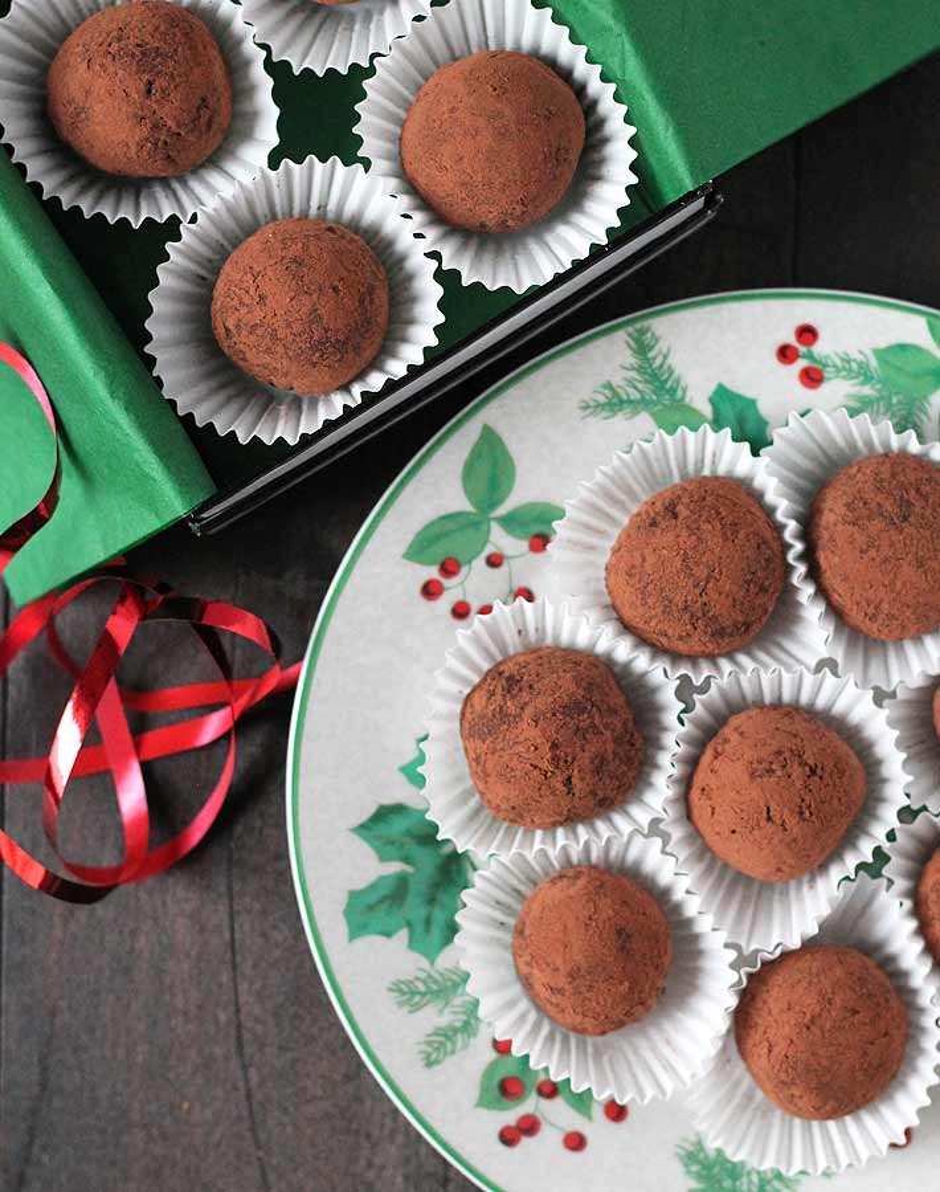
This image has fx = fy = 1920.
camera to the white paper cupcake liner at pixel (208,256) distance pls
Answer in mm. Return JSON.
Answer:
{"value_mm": 324}
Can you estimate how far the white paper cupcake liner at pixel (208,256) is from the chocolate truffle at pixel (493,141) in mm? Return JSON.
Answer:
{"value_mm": 52}
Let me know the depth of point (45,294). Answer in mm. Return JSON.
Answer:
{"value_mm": 305}
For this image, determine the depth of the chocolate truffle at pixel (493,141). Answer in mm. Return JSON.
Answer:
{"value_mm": 311}
